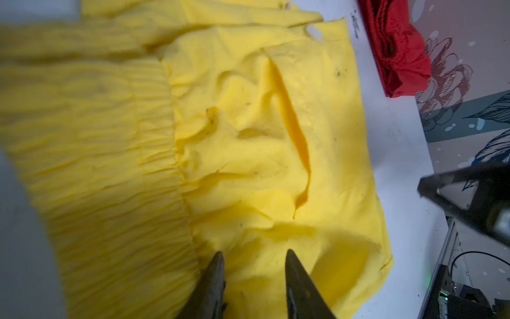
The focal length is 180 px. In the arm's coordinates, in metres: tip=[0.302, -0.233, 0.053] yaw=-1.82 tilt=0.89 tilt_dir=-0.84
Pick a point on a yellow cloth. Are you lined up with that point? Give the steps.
Yellow cloth: pixel (185, 151)
Where the gripper would land if lowered straight down: (241, 253)
Gap right in the image ≈ -0.033 m
Gap up in the image ≈ 0.053 m
Image right, in the arm's axes = (cos(yaw), sin(yaw)) = (cos(-1.82), sin(-1.82)) = (-0.247, -0.969)
Image up, in the arm's axes = (-sin(yaw), cos(yaw)) = (0.969, -0.247)
Move = gap right × image right + gap up × image up = -0.033 × (-0.247, -0.969) + 0.053 × (0.969, -0.247) = (0.060, 0.019) m
New position = tip + move = (0.302, -0.233) + (0.060, 0.019) = (0.362, -0.214) m
Distance to move = √(0.060² + 0.019²) = 0.063 m
Lined up (within 0.02 m)? 0.063 ≥ 0.02, so no
